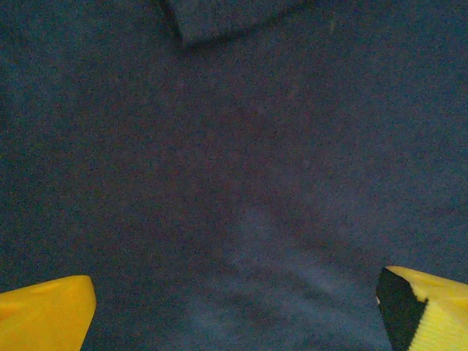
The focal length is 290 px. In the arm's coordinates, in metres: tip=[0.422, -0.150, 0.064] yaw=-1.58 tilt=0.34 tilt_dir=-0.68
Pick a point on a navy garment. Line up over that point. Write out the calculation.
Navy garment: pixel (232, 186)
Where the gripper would land: (213, 230)
Gap right in the picture ≈ 0.010 m
Gap up in the picture ≈ 0.022 m
Picture right, in the arm's axes = (cos(yaw), sin(yaw)) = (cos(-1.58), sin(-1.58)) = (-0.009, -1.000)
Picture up, in the arm's axes = (-sin(yaw), cos(yaw)) = (1.000, -0.009)
Move = gap right × picture right + gap up × picture up = 0.010 × (-0.009, -1.000) + 0.022 × (1.000, -0.009) = (0.022, -0.010) m
Target = tip + move = (0.422, -0.150) + (0.022, -0.010) = (0.444, -0.160) m
Length of the move = √(0.022² + (-0.010)²) = 0.024 m
Lined up before moving (within 0.02 m)? 0.024 ≥ 0.02, so no
